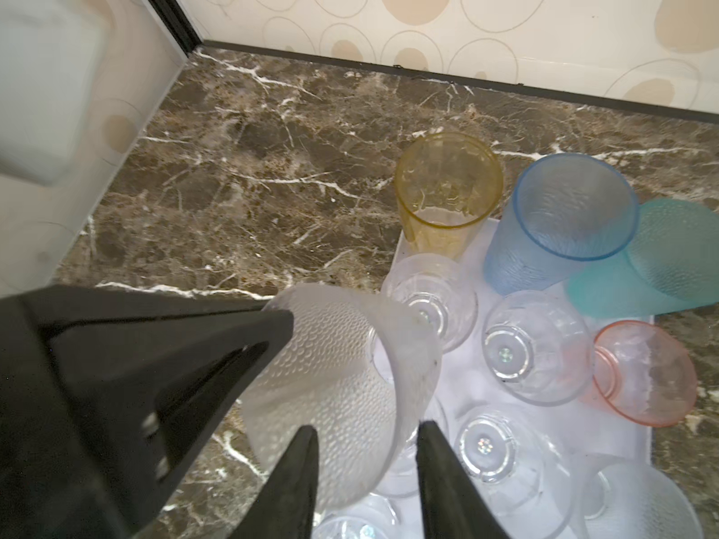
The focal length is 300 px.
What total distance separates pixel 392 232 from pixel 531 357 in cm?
20.3

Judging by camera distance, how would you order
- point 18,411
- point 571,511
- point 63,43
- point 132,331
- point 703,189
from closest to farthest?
point 18,411
point 132,331
point 571,511
point 703,189
point 63,43

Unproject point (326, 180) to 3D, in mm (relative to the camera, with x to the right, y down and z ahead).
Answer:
(-45, -116, 424)

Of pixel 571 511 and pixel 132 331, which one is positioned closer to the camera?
pixel 132 331

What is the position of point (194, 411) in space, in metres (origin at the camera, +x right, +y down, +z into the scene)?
(-0.062, 0.050, 0.116)

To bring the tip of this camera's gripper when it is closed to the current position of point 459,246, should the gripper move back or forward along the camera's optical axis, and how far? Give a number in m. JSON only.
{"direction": "forward", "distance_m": 0.168}

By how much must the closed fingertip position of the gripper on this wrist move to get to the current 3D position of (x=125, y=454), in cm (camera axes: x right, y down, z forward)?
(-6.2, -0.5, -1.4)

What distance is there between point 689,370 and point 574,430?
10.8 cm

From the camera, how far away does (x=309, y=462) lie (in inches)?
3.24

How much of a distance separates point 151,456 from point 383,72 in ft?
1.71

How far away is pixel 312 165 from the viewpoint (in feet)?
1.43

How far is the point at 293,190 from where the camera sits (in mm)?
428

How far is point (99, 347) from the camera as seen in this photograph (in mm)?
79

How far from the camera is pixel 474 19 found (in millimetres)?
402

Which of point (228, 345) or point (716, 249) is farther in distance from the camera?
point (716, 249)

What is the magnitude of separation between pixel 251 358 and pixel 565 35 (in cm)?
51.3

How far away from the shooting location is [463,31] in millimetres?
419

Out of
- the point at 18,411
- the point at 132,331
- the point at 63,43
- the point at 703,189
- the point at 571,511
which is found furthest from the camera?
the point at 63,43

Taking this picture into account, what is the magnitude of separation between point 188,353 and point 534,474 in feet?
1.08

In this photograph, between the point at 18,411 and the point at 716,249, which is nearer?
the point at 18,411

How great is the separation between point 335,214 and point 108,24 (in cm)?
47.3

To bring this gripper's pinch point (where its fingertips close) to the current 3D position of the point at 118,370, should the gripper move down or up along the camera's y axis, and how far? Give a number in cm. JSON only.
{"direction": "up", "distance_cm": 2.7}

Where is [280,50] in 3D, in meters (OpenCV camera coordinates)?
(-0.141, -0.369, 0.544)

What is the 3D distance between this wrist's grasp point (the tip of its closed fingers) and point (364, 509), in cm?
26.1

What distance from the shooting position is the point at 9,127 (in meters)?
0.41

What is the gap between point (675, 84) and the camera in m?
0.38

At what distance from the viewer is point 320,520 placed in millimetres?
293
